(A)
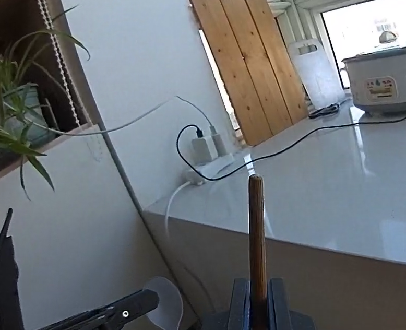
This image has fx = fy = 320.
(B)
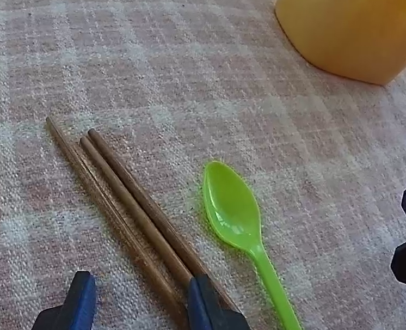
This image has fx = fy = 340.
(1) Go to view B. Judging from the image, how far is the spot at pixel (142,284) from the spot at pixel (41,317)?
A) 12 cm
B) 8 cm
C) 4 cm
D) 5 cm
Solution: C
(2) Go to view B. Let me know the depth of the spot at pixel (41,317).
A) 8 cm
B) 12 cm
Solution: A
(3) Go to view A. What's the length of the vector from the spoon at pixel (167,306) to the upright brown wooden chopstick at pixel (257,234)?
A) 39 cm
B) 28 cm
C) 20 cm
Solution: C
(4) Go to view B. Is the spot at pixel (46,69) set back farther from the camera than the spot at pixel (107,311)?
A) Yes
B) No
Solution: A
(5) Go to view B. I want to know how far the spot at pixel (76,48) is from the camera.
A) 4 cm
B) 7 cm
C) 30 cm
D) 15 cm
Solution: D
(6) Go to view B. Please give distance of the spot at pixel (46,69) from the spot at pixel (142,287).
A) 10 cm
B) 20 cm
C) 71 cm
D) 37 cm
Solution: A
